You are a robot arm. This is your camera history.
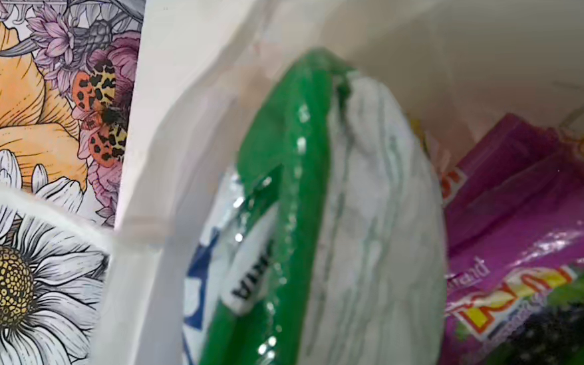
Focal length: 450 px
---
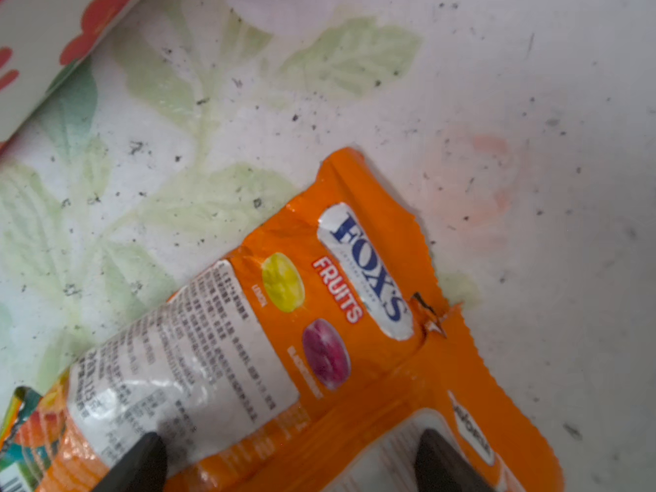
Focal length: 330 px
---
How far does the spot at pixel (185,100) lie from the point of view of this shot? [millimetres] 126
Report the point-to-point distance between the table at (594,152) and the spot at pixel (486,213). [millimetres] 43
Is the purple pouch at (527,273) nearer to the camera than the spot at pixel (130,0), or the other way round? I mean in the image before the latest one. purple pouch at (527,273)
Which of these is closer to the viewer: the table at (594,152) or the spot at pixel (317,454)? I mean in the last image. spot at pixel (317,454)
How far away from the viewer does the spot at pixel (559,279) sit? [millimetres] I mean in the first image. 233
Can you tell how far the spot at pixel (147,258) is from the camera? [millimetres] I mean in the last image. 121
